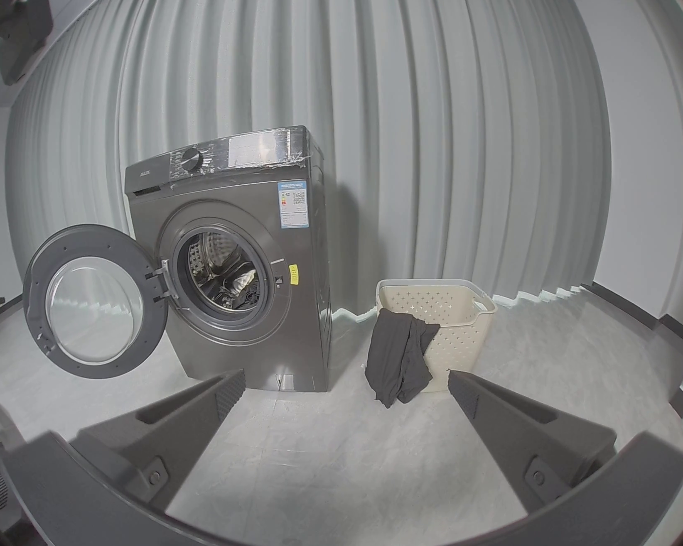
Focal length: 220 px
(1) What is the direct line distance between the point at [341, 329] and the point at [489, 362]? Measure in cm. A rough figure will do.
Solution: 75 cm.
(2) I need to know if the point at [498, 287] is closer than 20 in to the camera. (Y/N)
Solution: N.
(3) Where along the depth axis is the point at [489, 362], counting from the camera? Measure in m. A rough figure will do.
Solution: 0.81 m.
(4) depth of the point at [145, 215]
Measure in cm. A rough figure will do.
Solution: 51 cm.
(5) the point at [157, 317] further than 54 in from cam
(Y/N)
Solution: N.
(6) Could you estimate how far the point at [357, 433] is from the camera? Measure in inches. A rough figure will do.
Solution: 24 in.
